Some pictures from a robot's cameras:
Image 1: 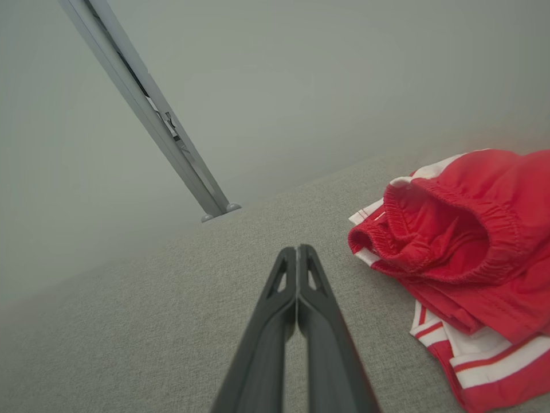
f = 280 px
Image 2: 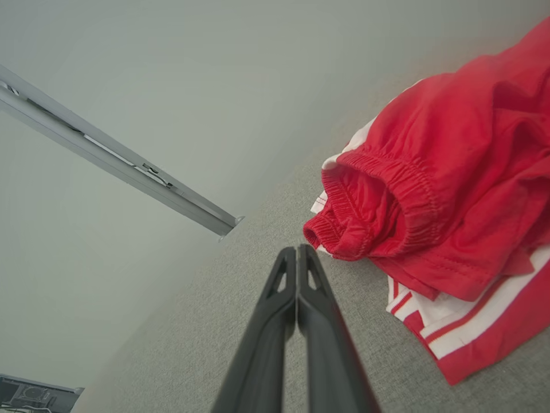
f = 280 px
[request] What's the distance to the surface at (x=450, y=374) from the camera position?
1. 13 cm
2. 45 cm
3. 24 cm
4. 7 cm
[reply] 1
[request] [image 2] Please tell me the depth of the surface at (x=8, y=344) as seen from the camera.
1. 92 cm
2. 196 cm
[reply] 1
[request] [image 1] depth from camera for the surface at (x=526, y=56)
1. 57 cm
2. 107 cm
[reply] 1
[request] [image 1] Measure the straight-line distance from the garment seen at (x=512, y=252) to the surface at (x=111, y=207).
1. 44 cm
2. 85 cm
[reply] 2
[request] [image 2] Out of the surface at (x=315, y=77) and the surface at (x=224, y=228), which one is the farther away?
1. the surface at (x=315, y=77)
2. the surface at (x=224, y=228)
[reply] 2
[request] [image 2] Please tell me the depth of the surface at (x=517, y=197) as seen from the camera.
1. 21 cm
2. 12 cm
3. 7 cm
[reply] 2
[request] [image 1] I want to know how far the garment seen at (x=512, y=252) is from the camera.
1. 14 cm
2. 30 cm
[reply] 1
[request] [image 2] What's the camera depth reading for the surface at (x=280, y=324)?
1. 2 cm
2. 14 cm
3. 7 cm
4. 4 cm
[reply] 3
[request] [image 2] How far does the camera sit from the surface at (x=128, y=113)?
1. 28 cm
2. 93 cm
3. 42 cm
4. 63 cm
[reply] 4
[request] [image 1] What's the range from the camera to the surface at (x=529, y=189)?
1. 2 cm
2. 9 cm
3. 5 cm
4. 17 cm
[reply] 4
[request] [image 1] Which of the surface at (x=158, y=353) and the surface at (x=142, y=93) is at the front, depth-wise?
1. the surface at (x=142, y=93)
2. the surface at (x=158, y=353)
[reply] 2
